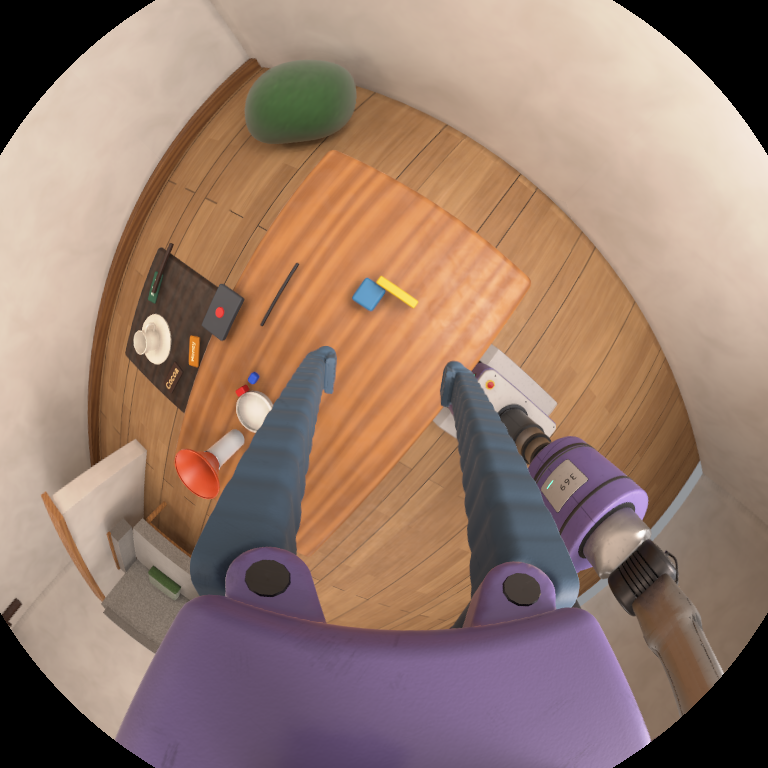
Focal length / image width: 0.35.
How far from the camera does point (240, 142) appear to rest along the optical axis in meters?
1.054

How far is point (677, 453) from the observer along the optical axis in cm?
155.2

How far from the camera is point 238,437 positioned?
0.639m

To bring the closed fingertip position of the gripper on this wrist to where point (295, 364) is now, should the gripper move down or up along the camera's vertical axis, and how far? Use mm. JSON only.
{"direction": "up", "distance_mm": 35}

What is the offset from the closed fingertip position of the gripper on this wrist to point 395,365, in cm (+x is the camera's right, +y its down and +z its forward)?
(2.0, -3.1, 29.6)

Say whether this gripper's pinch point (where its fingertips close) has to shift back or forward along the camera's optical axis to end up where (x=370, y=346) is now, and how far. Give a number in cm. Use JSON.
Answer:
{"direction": "forward", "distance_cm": 28.7}

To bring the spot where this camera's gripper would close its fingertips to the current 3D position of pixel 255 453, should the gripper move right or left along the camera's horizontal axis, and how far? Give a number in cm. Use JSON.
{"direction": "left", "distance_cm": 5.3}

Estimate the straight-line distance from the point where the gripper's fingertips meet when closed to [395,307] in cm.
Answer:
30.6

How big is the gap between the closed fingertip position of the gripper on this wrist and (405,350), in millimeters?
297

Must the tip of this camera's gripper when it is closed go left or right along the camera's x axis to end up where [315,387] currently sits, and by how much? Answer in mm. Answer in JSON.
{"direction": "left", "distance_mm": 53}

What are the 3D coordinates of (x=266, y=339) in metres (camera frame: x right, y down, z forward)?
(-0.278, -0.105, 0.591)

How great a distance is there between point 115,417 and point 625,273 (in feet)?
13.761

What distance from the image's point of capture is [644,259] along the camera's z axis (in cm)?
87.8

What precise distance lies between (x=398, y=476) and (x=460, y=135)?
211.6 cm

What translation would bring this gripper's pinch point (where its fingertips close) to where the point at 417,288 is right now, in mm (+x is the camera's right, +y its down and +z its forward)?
(66, -195, 251)

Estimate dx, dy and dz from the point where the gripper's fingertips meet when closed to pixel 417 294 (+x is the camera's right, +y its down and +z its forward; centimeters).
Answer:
(6.7, -18.3, 25.4)

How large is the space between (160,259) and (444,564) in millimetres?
2636

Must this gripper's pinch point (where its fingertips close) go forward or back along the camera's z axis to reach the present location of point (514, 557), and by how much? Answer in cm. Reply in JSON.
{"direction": "back", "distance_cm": 24.8}

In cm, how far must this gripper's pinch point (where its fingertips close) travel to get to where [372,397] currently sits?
32.2

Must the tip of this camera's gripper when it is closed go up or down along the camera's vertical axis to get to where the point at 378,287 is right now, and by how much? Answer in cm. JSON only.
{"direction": "up", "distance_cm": 18.0}
